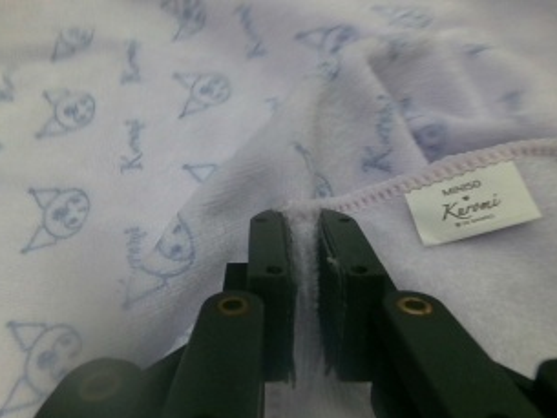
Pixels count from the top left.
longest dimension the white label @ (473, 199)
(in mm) 40 mm
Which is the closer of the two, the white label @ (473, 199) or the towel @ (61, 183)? The white label
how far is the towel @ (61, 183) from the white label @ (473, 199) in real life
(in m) 0.16 m
